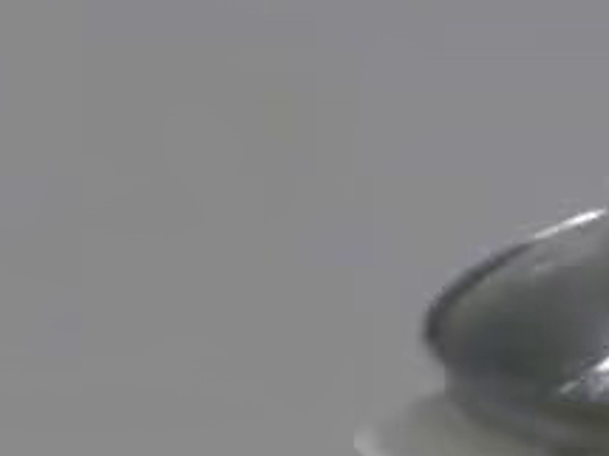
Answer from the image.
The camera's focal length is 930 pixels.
3D dist point (463, 236) to point (123, 281) (centimetres):
23
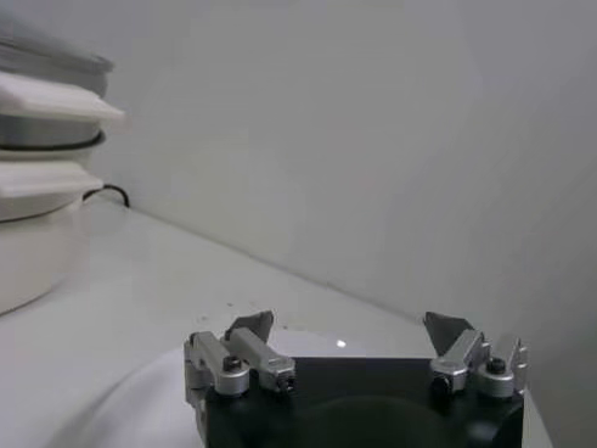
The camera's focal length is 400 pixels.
3D dist point (362, 164) to point (382, 261) (centimetres):
14
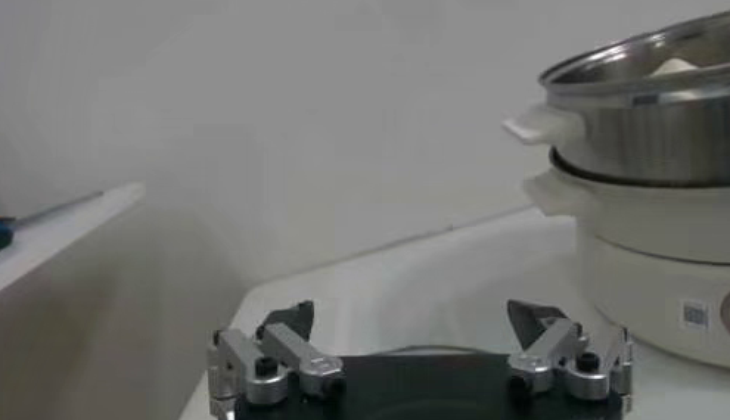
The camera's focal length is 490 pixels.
3D dist point (185, 302) to the steamer @ (707, 199) (centimetres):
73
